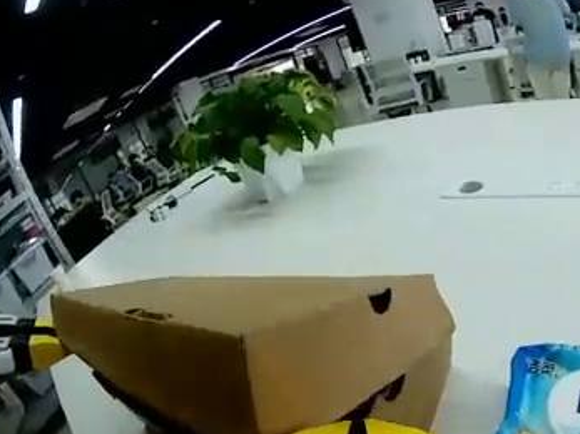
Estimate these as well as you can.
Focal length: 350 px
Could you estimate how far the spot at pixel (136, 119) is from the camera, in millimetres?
5932 millimetres
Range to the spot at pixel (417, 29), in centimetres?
450.7 centimetres
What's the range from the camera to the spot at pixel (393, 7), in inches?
179.0 inches
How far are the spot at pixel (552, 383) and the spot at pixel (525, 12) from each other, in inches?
104.6 inches
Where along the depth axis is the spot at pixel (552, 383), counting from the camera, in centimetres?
14.4 centimetres
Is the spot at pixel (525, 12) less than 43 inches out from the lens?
no
